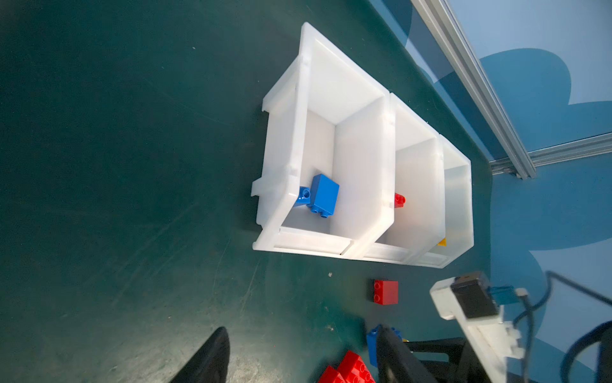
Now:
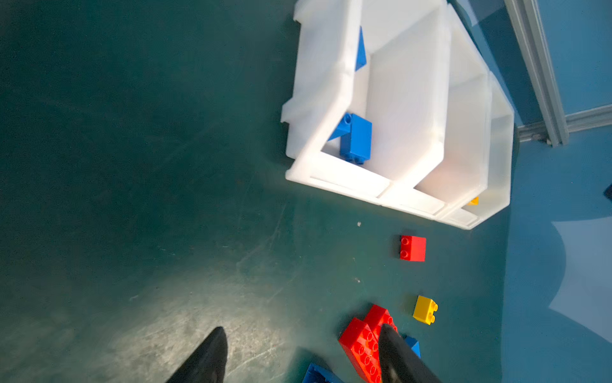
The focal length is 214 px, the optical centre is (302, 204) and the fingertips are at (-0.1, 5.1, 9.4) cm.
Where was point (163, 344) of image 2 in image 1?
out of view
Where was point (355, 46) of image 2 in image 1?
[301, 151]
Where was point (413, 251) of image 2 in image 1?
[385, 295]
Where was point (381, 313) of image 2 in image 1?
[354, 360]
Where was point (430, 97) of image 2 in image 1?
[379, 170]
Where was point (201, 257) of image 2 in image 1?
[178, 324]
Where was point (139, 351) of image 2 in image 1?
out of view
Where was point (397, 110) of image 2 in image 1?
[356, 176]
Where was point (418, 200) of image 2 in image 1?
[382, 251]
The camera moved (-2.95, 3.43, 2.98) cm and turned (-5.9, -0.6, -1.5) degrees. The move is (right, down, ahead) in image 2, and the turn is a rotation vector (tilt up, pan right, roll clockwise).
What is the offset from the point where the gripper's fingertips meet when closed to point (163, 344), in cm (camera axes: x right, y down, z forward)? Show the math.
Same point in image 1: out of view, so can't triangulate
Estimated depth ≈ 14.1 cm
Right of the camera ≈ -9.2 cm
Down from the camera ≈ 8.5 cm
Offset = (right, down, depth) - fingertips = (-9.2, 8.5, 14.1) - (-0.1, 5.1, 9.4) = (-9.1, 3.4, 4.7) cm
Would closing now pinch that exact spot? no
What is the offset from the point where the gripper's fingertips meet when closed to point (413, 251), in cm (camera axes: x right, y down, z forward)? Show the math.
Same point in image 1: (385, 295)
Lens distortion: small
Corrected for the turn = (385, 295) rotated by (5.9, 0.6, 1.5) degrees = (382, 272)
Disparity in x = 382 - 413 = -31 px
Pixels from centre = 382 - 302 = 80 px
Depth = (focal length · move right - pixels from centre · move ahead) / disparity = (214 · (-2.95) - 80 · 2.98) / (-31) = (-631.3 - 238.4) / (-31) = -869.7 / (-31) = 28.1 cm
Right of the camera ≈ 14.7 cm
Down from the camera ≈ 5.6 cm
Offset = (right, down, depth) - fingertips = (14.7, 5.6, 28.1) - (-0.1, 5.1, 9.4) = (14.8, 0.5, 18.7) cm
Would closing now pinch that exact spot? no
